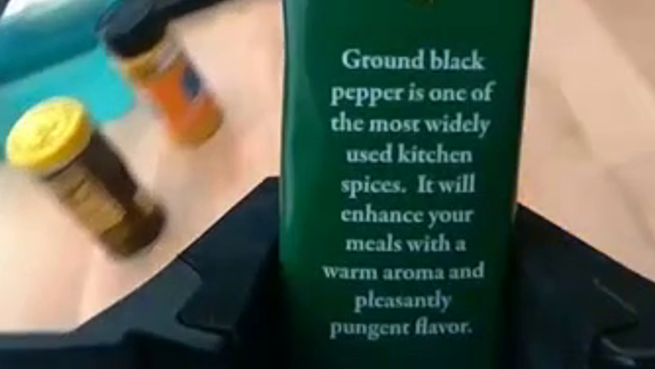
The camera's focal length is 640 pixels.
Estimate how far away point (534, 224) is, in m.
0.08
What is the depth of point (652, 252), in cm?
31.0
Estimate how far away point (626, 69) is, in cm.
39.4
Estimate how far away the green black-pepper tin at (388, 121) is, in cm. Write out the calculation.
Actual size ≈ 2.7 cm
Edges: (283, 121), (520, 121)
Size in the image = 520 - 283 = 237 px
Distance = focal length * actual size / size in the image = 640 * 2.7 / 237 = 7.3 cm
